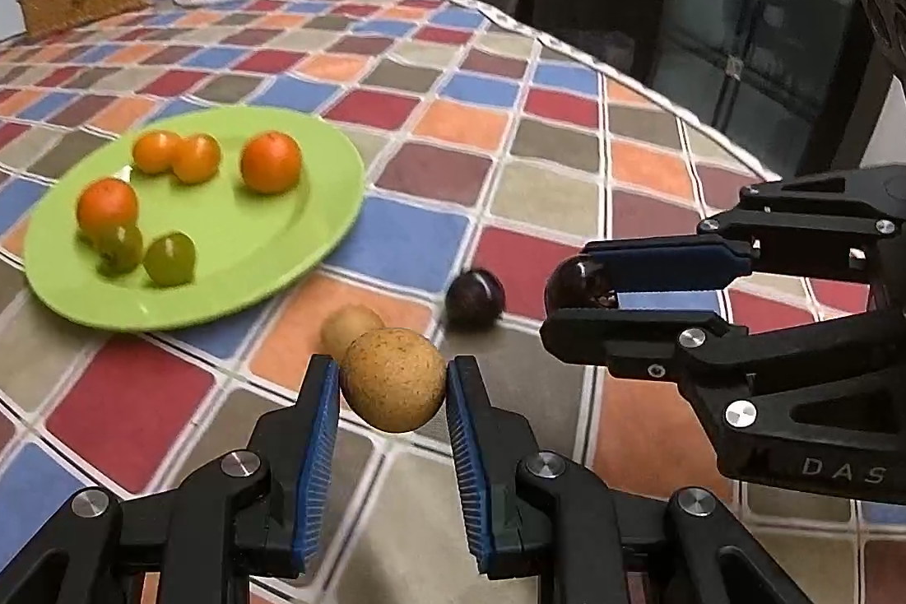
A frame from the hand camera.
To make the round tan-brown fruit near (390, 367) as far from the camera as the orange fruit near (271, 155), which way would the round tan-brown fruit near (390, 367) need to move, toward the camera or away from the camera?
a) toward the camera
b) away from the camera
b
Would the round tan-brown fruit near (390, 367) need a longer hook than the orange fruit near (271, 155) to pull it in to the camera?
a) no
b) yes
a
